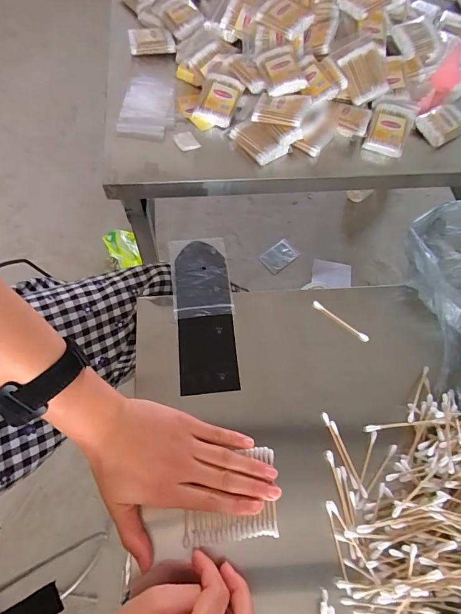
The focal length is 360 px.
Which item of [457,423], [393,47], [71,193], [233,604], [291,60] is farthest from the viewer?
[71,193]

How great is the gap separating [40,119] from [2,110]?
13.7cm

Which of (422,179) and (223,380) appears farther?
(422,179)

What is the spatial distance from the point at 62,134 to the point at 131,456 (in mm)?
1165

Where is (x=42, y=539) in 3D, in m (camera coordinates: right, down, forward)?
(-0.379, 0.468, 0.716)

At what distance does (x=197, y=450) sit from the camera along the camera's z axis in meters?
0.318

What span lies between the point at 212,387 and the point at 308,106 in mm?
420

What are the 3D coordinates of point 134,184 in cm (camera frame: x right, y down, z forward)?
(-13.1, -16.9, 48.7)

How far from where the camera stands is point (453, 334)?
391 millimetres

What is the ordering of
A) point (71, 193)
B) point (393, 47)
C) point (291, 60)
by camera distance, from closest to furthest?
point (291, 60)
point (393, 47)
point (71, 193)

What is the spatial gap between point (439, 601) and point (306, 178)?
48.5 centimetres

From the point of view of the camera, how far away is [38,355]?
257 millimetres

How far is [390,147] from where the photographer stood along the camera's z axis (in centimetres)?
52.5

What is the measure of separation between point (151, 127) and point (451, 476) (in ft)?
1.834

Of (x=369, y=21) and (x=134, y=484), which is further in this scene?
(x=369, y=21)

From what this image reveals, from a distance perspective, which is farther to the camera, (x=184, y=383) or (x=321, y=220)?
(x=321, y=220)

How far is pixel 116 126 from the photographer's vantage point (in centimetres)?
52.3

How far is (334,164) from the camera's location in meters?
0.538

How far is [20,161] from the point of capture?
112.1cm

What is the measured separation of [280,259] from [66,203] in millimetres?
645

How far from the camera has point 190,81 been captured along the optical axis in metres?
0.583

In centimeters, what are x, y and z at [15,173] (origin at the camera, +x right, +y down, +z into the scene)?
(-67.0, -41.7, 111.1)

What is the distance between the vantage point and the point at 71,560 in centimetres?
68.7
